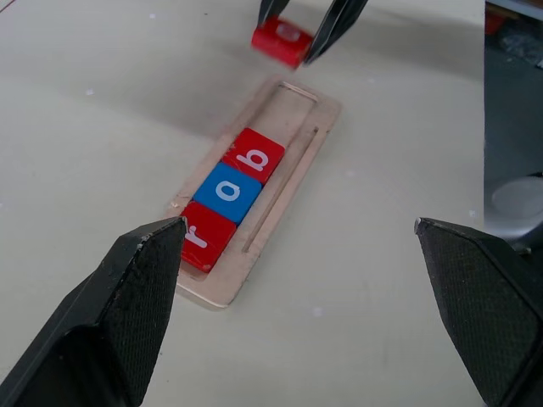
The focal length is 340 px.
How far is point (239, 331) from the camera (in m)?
0.171
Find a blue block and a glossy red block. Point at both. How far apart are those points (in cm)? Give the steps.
Blue block: pixel (229, 191), depth ≈ 20.0 cm
Glossy red block: pixel (209, 231), depth ≈ 18.8 cm
Difference in the image plane ≈ 2.5 cm
Depth difference = 20.0 - 18.8 = 1.2 cm
Straight-line distance = sqrt(difference in the image plane^2 + depth difference^2) = sqrt(2.5^2 + 1.2^2) = 2.8 cm
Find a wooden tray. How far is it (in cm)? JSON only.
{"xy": [287, 112], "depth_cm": 23.9}
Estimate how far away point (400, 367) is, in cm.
17.2
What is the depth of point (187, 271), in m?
0.179
